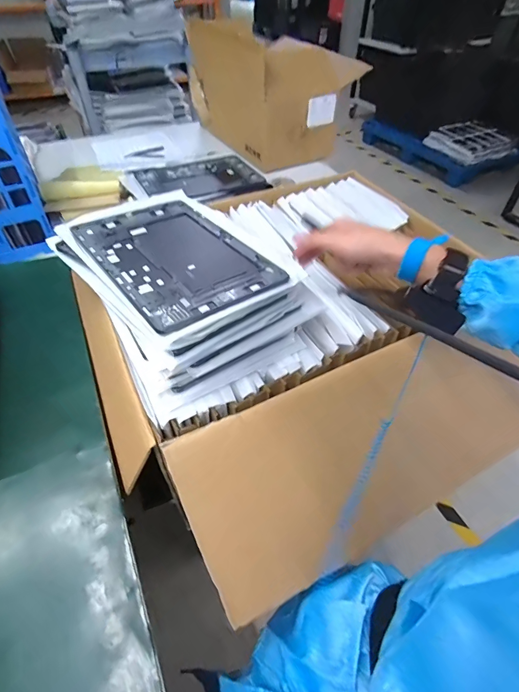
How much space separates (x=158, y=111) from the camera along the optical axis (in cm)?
169.4

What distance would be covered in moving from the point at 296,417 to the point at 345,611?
0.206 m

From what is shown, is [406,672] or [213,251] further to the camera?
[213,251]

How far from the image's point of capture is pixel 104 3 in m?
1.401

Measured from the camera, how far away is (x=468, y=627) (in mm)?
212

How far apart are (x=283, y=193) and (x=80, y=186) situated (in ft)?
1.368

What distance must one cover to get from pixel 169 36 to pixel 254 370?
176.8 centimetres

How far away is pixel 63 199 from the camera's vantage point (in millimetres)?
763

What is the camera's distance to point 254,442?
43.5 centimetres

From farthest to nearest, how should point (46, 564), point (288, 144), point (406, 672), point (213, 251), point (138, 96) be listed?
point (138, 96), point (288, 144), point (213, 251), point (46, 564), point (406, 672)

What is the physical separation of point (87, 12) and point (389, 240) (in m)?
1.671

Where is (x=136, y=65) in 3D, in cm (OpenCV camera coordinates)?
(-51.1, -117.0, 155.1)

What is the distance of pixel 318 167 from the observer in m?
0.954

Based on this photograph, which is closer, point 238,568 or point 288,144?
point 238,568

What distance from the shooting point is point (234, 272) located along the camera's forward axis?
44.2 centimetres

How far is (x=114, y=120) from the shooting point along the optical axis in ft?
5.422

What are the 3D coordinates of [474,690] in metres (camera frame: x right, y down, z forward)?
(0.114, 0.182, 0.204)

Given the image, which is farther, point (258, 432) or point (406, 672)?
point (258, 432)

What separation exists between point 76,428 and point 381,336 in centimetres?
42.2

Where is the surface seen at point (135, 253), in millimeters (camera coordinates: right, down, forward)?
(-153, -115, 466)

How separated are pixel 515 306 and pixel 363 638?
1.214 ft

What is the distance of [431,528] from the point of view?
1.662 ft

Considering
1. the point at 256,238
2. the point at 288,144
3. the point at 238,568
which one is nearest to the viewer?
the point at 238,568
